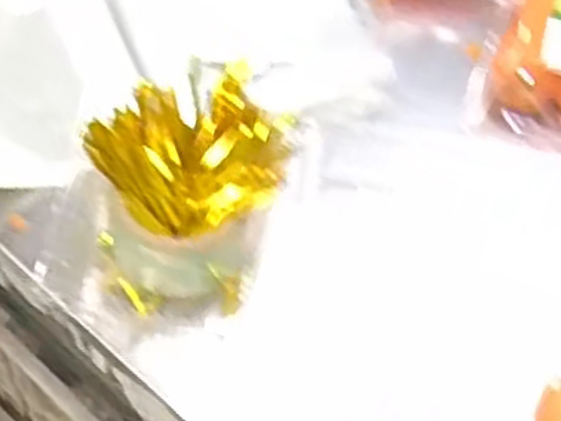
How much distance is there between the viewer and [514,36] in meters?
0.691

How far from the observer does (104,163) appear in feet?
1.862

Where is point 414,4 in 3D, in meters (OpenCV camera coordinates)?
(0.110, -0.170, 0.790)

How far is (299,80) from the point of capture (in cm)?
69.6

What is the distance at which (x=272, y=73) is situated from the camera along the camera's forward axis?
2.297 feet

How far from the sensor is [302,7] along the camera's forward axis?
72.6 cm

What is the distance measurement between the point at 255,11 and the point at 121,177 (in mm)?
218

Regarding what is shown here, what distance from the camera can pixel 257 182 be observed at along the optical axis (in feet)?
1.883

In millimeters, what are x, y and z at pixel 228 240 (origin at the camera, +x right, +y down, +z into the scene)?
(-33, 19, 576)

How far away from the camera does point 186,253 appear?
56.8cm

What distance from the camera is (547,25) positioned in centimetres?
69.1

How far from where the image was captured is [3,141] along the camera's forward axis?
0.619 metres

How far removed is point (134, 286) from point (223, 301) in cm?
6.1

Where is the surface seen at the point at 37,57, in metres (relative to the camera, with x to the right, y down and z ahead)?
(-0.178, -0.112, 0.667)
